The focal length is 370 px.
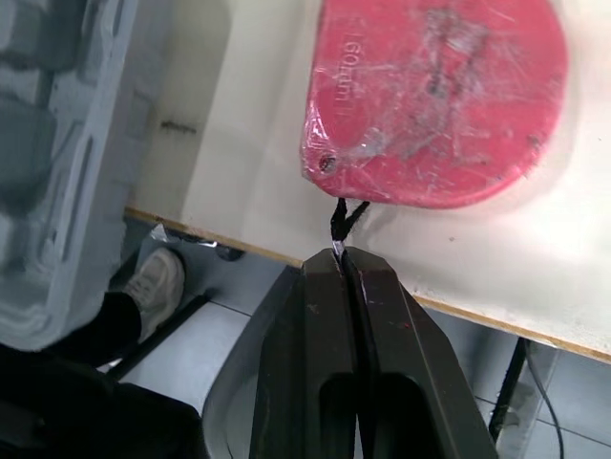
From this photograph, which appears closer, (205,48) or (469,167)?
(469,167)

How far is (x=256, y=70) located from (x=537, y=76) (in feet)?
0.236

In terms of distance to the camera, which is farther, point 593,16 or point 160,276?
point 160,276

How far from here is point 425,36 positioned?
0.283ft

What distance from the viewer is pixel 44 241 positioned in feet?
0.376

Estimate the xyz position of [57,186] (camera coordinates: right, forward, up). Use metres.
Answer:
(-0.076, 0.113, 0.013)

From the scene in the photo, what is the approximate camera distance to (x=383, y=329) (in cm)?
6.4

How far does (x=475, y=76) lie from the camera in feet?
0.280

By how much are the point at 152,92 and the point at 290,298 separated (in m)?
0.075

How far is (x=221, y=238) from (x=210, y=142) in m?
0.029

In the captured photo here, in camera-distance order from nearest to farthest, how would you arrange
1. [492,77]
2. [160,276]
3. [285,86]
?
1. [492,77]
2. [285,86]
3. [160,276]

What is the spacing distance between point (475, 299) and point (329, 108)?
0.209 ft

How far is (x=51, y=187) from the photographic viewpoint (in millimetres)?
114

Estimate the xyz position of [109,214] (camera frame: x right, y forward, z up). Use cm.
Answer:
(-5.6, 10.6, 0.5)

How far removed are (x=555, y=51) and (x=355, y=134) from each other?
0.048 m

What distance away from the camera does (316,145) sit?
0.296 feet

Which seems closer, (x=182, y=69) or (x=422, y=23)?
(x=422, y=23)

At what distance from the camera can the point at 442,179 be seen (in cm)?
8.7

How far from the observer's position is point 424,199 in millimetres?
88

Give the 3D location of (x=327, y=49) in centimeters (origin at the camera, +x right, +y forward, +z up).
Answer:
(0.5, 9.0, 4.4)

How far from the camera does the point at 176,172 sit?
0.113 meters

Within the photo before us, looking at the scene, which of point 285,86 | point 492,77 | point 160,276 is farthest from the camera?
point 160,276

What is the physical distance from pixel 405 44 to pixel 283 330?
0.230 feet
